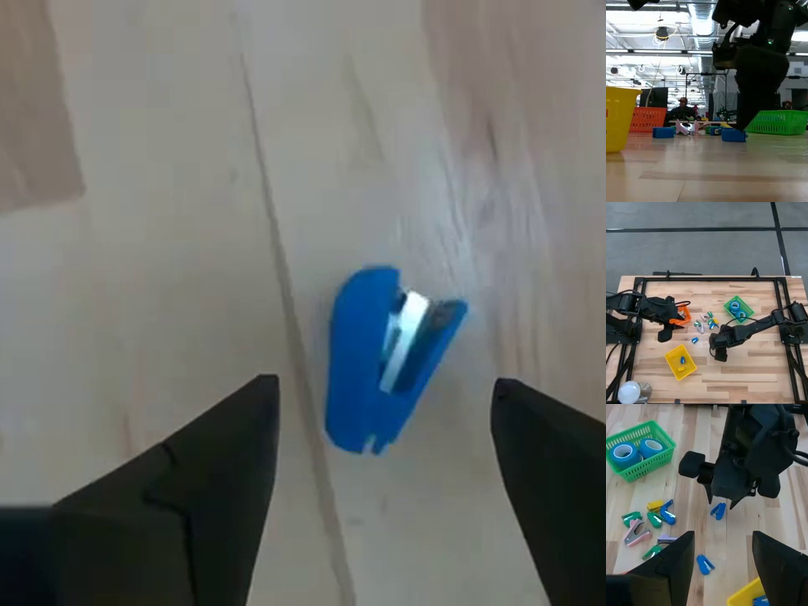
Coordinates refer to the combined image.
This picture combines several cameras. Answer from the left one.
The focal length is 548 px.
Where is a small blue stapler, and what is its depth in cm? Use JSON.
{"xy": [376, 379], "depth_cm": 11.4}
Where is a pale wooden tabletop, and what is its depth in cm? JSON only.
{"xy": [49, 253], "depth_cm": 13.1}
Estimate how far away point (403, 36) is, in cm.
12.9
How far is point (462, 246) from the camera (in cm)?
12.9
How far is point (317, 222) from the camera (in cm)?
13.0
